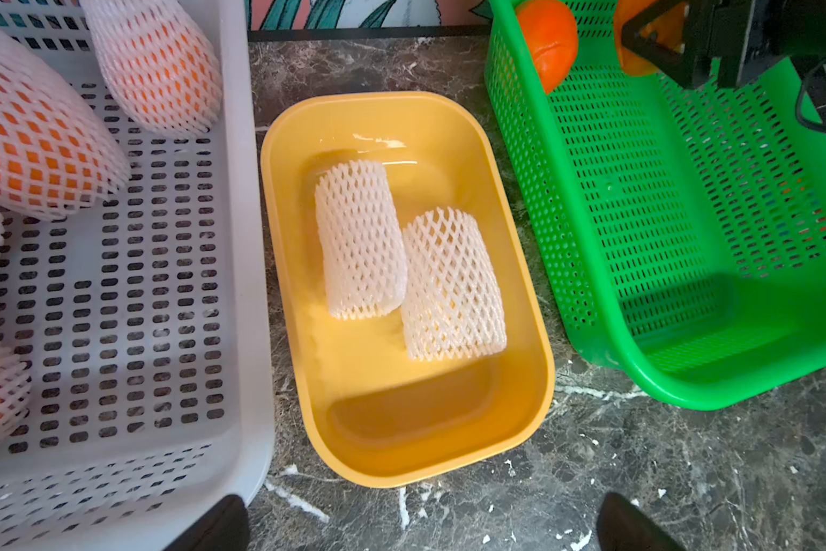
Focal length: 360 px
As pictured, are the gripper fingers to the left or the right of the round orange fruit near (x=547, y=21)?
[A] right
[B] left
B

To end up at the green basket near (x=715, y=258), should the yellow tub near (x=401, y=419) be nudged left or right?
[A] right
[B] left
A

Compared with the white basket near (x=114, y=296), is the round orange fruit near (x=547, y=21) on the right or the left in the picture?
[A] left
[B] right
B

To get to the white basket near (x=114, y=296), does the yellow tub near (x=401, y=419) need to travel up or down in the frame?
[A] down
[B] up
B

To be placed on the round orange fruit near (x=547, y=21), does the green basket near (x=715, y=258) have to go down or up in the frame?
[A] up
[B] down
A

